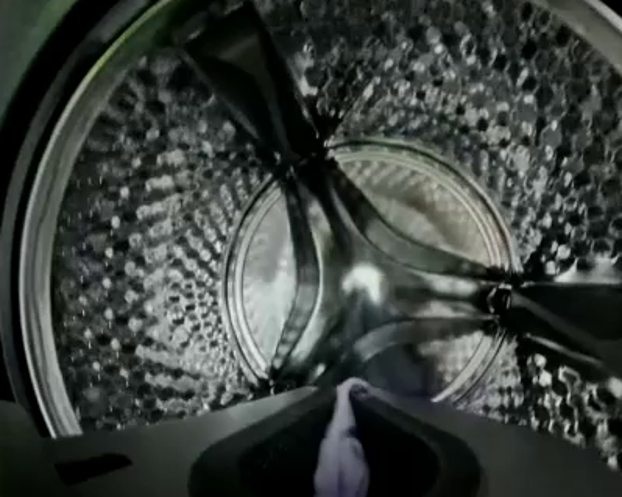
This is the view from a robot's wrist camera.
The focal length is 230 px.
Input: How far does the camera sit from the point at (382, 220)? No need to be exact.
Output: ~37 cm
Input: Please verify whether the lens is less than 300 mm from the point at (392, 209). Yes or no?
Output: no
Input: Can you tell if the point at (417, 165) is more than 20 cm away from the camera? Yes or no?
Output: yes
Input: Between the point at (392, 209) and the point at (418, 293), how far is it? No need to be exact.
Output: ~14 cm
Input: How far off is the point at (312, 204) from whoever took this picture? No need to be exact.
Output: ~41 cm
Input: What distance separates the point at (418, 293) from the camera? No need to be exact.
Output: ~34 cm
